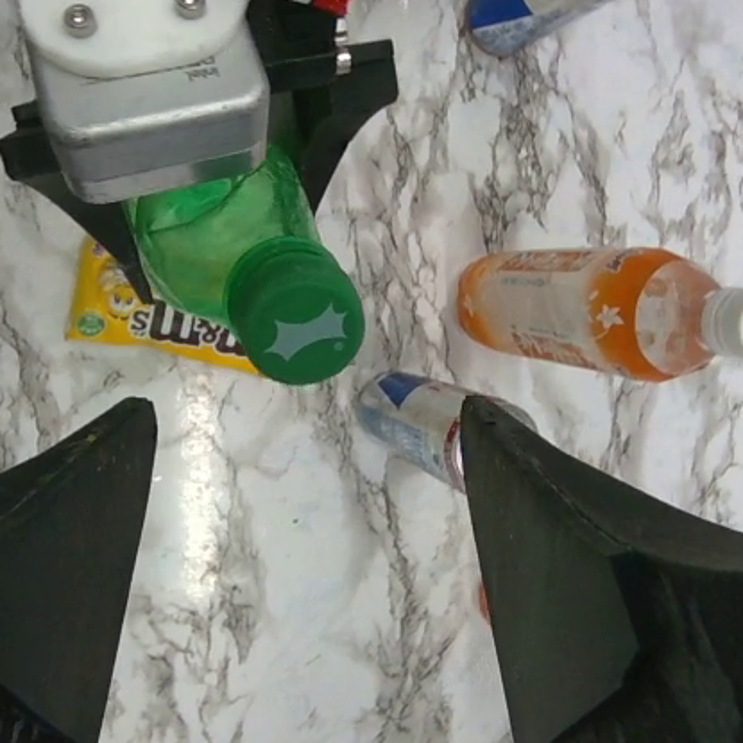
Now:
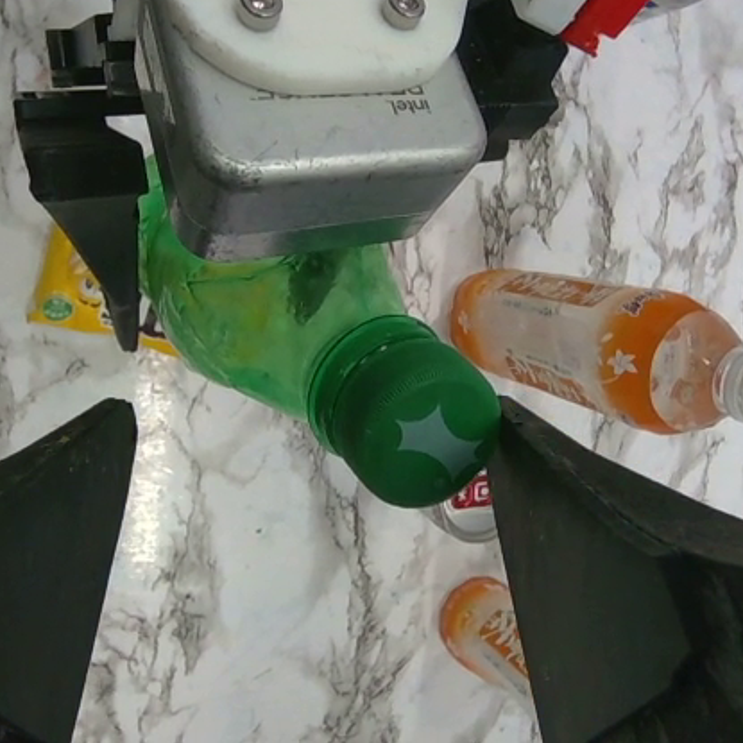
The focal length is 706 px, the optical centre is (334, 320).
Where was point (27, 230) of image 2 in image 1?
[59, 257]
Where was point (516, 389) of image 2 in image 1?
[529, 365]
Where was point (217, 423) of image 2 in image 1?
[247, 421]
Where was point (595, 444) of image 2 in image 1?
[613, 418]
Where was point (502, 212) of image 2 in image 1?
[496, 200]
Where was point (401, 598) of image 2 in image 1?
[440, 579]
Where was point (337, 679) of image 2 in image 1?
[385, 661]
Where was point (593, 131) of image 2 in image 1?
[576, 116]
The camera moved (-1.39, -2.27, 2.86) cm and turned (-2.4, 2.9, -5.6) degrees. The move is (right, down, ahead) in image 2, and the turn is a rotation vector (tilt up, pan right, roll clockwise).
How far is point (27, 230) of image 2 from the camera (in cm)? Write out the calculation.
Match in image 1: (59, 257)
Lens distortion: small
Corrected for the turn = (59, 257) rotated by (2.4, -2.9, 5.6) degrees = (25, 196)
Disparity in y = 196 - 230 = -34 px
Pixels from centre = 196 - 320 = -124 px
Depth = (focal length × move down - pixels from centre × move ahead) / disparity = (706 × (-2.27) - (-124) × 2.86) / (-34) = (-1602.62 - (-354.64)) / (-34) = -1247.98 / (-34) = 36.7 cm
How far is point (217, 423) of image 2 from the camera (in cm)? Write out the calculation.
Match in image 1: (247, 421)
Lens distortion: small
Corrected for the turn = (247, 421) rotated by (2.4, -2.9, 5.6) degrees = (203, 381)
Disparity in y = 381 - 423 = -42 px
Pixels from centre = 381 - 320 = 61 px
Depth = (focal length × move down - pixels from centre × move ahead) / disparity = (706 × (-2.27) - 61 × 2.86) / (-42) = (-1602.62 - 174.46) / (-42) = -1777.08 / (-42) = 42.3 cm
